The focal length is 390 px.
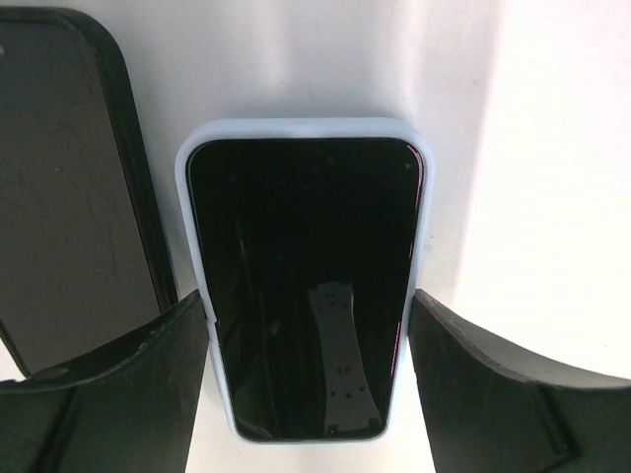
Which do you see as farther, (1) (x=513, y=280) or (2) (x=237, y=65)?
(1) (x=513, y=280)

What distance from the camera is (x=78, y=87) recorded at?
0.354 feet

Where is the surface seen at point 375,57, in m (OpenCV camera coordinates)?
(0.016, -0.053, 0.111)

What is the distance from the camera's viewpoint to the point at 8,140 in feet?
0.384

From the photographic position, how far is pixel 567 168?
124 mm

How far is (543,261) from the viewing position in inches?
5.60

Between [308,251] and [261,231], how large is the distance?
16 millimetres

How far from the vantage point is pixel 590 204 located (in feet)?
0.427

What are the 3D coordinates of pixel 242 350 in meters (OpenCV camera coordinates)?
(-0.028, 0.041, 0.141)

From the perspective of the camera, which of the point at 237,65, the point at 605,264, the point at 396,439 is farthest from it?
the point at 396,439

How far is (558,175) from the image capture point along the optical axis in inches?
4.94

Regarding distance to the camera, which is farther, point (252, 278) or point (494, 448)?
point (252, 278)

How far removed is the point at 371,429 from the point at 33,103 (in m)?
0.168

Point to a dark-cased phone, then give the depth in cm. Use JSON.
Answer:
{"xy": [69, 197], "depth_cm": 12.6}

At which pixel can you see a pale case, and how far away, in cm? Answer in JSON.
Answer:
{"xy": [301, 286], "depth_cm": 12.9}

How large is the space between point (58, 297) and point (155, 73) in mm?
95

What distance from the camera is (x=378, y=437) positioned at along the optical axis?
0.167 meters

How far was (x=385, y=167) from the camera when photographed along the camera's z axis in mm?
109
